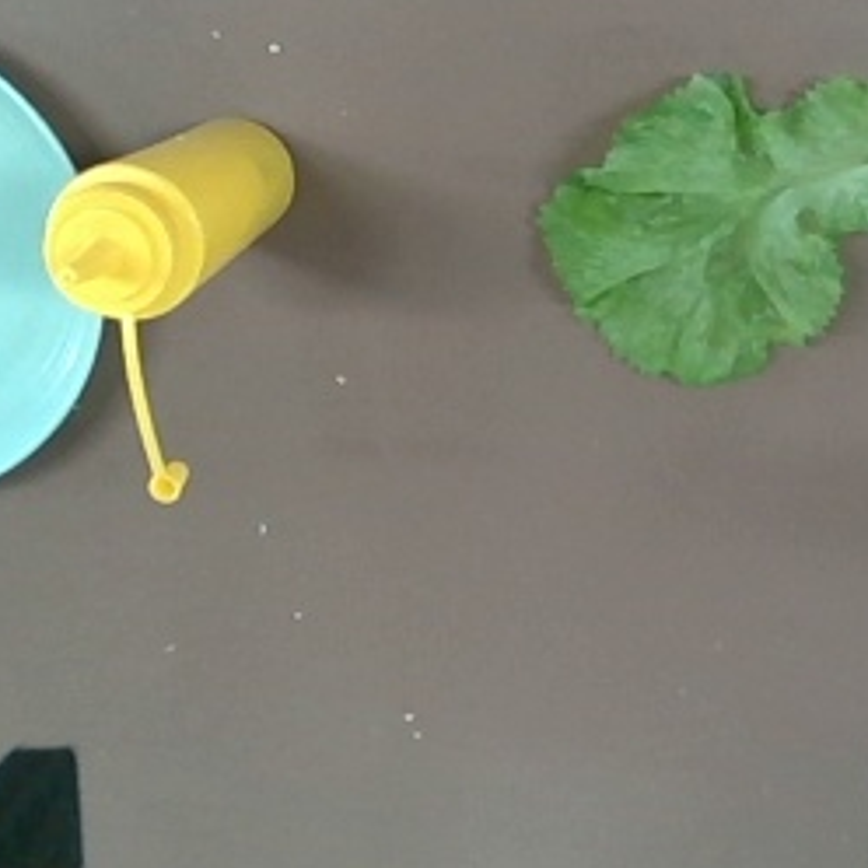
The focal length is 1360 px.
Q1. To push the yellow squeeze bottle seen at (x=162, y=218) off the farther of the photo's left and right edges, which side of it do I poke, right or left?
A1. Left.

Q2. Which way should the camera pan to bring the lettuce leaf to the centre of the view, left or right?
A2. Right.

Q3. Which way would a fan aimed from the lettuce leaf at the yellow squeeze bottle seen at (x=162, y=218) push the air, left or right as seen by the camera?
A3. Left.

